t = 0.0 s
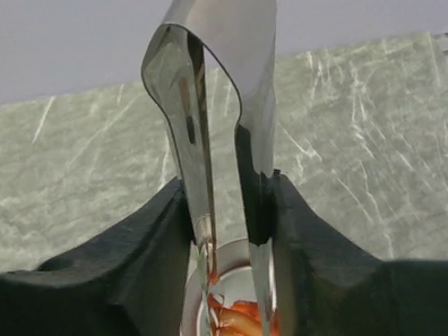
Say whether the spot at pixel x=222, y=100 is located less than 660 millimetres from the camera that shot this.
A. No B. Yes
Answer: B
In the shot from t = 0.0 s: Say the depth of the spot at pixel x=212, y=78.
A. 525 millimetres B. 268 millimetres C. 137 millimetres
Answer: A
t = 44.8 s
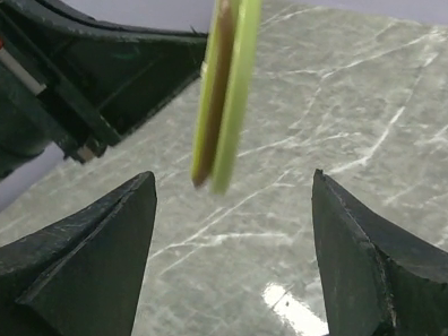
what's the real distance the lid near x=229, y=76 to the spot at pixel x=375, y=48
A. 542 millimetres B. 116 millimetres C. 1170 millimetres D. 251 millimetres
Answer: A
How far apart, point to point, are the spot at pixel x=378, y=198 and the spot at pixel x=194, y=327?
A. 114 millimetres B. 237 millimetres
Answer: B
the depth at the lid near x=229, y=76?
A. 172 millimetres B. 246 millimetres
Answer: A
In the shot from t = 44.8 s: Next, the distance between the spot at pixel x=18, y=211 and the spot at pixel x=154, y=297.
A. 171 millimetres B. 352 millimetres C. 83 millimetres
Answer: B
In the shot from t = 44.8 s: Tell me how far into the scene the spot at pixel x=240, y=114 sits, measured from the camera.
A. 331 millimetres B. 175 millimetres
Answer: B
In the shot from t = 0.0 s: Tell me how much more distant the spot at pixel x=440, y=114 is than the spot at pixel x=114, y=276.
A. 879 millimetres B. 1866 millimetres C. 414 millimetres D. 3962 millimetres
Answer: C
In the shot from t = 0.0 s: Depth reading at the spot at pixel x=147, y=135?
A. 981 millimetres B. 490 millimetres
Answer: B
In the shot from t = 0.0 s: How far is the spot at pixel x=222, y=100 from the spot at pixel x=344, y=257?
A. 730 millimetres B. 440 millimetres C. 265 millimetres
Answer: B
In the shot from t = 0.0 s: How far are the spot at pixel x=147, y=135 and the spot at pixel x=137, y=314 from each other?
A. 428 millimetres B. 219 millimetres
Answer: A
